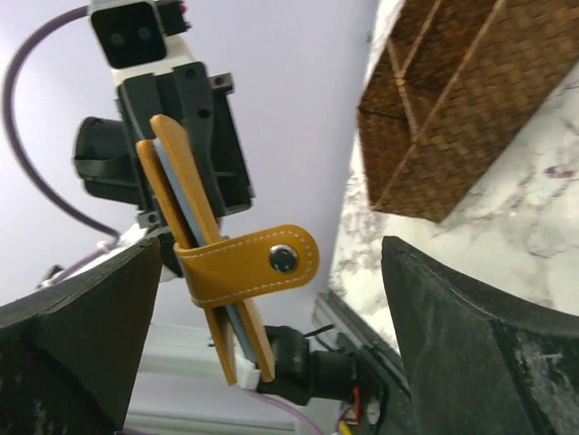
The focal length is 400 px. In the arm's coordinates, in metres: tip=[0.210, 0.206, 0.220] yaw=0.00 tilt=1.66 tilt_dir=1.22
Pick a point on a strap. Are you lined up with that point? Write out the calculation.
Strap: pixel (239, 258)
Where the gripper would land if lowered straight down: (269, 247)
Error right in the image: about 0.003 m
Error up in the image: about -0.014 m
Image right, in the arm's axes = (cos(yaw), sin(yaw)) = (cos(0.00), sin(0.00)) = (1.000, 0.000)
Image up, in the arm's axes = (-sin(yaw), cos(yaw)) = (0.000, 1.000)
Move = error right * image right + error up * image up = 0.003 * (1.000, 0.000) + (-0.014) * (0.000, 1.000) = (0.003, -0.014) m
New position = tip + move = (0.210, 0.206) + (0.003, -0.014) = (0.213, 0.192) m
Distance to move = sqrt(0.003^2 + (-0.014)^2) = 0.014 m
Lined up (within 0.02 m)? 0.014 < 0.02, so yes
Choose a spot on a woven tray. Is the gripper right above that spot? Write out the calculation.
Woven tray: pixel (494, 25)
Where the gripper would land if lowered straight down: (269, 247)
Error right in the image: about 0.094 m
Error up in the image: about 0.165 m
Image right, in the arm's axes = (cos(yaw), sin(yaw)) = (cos(0.00), sin(0.00)) = (1.000, 0.000)
Image up, in the arm's axes = (-sin(yaw), cos(yaw)) = (0.000, 1.000)
Move = error right * image right + error up * image up = 0.094 * (1.000, 0.000) + 0.165 * (0.000, 1.000) = (0.094, 0.165) m
New position = tip + move = (0.210, 0.206) + (0.094, 0.165) = (0.304, 0.371) m
Distance to move = sqrt(0.094^2 + 0.165^2) = 0.190 m
Lined up (within 0.02 m)? 0.190 >= 0.02, so no
